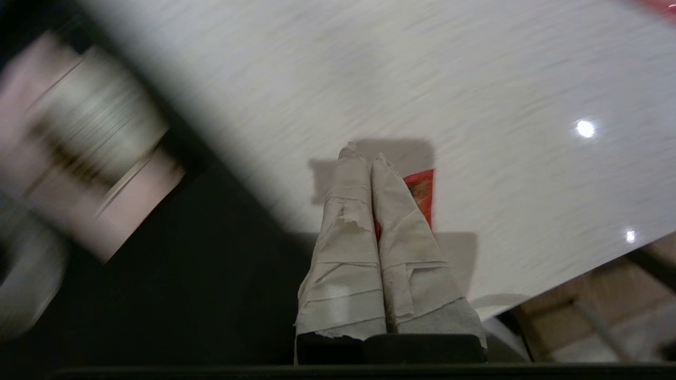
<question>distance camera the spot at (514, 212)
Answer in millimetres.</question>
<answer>198 millimetres.</answer>
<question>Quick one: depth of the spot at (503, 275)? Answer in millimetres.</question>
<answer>215 millimetres.</answer>
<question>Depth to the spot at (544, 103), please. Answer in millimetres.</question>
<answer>175 millimetres.</answer>
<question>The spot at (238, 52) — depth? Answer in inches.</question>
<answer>6.8 inches.</answer>
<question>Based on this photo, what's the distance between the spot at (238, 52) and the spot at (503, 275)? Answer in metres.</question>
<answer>0.203 metres.</answer>
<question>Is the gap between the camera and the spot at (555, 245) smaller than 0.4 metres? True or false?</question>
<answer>True.</answer>
